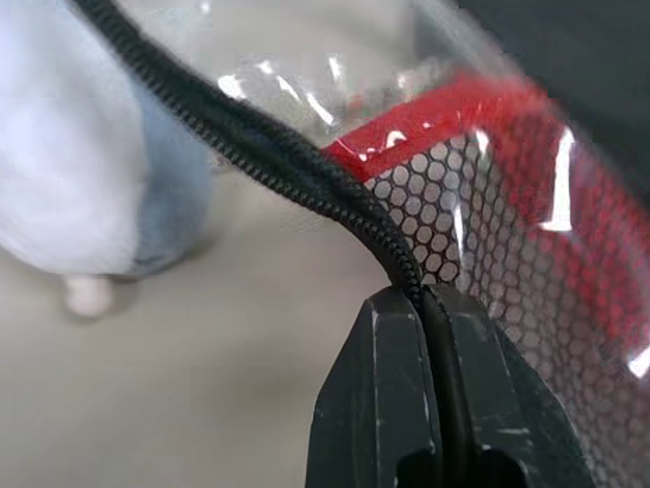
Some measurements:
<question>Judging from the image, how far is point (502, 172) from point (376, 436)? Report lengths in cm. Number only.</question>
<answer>7.2</answer>
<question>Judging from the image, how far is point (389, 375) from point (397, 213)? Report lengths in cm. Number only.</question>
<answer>4.1</answer>
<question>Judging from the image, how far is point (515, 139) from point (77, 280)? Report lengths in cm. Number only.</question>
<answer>12.6</answer>
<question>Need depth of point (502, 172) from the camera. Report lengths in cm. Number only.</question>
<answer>11.3</answer>
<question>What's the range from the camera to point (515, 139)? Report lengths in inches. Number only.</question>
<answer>4.5</answer>
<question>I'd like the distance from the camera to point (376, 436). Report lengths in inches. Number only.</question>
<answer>2.4</answer>
